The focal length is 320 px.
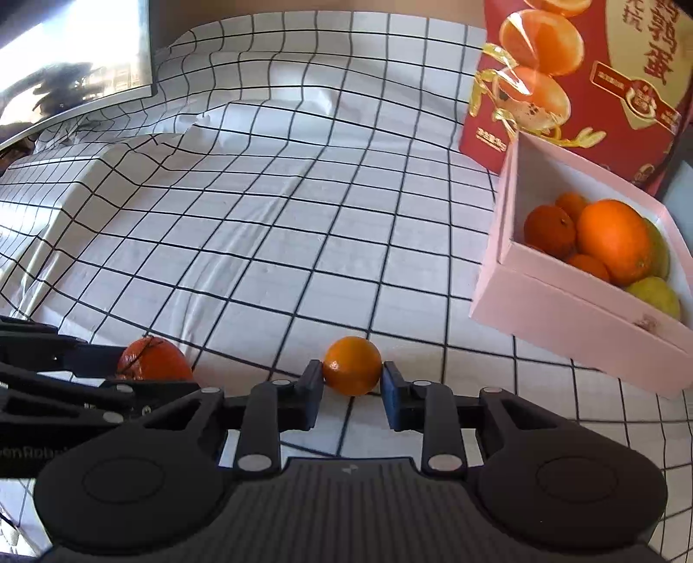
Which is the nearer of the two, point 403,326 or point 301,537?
point 301,537

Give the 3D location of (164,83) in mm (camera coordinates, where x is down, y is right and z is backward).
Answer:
(-306, -275, -345)

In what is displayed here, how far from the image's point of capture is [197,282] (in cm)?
21.4

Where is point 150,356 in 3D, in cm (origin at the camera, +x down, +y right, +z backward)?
(3.2, -9.7, -13.4)

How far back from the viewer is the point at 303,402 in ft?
0.307

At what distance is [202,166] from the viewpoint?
32.3 cm

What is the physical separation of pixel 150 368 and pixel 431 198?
26.0 centimetres

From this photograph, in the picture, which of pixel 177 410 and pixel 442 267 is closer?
pixel 177 410

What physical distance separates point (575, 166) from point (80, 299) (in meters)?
0.472

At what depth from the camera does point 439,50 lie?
0.302m

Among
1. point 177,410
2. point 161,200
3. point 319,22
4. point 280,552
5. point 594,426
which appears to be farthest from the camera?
point 319,22

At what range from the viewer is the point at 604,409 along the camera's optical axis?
15.3 centimetres

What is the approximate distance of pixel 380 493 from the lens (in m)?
0.048

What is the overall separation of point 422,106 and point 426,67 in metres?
0.062

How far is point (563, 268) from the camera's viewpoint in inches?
5.56

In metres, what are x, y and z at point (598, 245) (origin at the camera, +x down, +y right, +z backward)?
(-0.033, 0.183, -0.184)

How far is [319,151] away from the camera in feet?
1.111

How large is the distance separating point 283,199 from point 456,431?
253mm

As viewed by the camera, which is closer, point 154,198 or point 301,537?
point 301,537

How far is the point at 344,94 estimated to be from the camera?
32.2cm

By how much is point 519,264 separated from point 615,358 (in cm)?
10.5

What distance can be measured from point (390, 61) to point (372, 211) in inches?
9.32

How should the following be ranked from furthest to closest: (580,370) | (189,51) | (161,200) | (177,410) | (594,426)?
(189,51)
(161,200)
(580,370)
(594,426)
(177,410)
